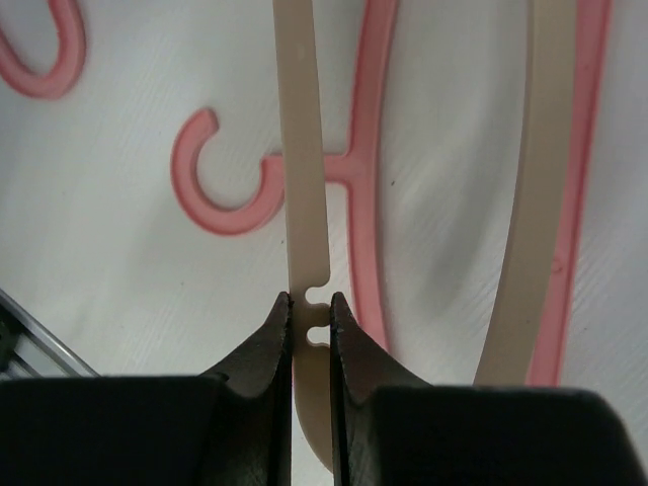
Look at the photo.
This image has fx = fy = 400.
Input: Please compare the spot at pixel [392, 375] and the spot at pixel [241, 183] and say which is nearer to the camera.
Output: The spot at pixel [392, 375]
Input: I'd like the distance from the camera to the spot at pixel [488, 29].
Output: About 18.7 cm
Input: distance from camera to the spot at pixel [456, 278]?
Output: About 21.3 cm
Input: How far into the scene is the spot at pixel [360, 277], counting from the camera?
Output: About 22.8 cm
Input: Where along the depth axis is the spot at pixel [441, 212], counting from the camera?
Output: About 20.9 cm
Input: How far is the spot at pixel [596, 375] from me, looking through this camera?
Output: About 20.1 cm
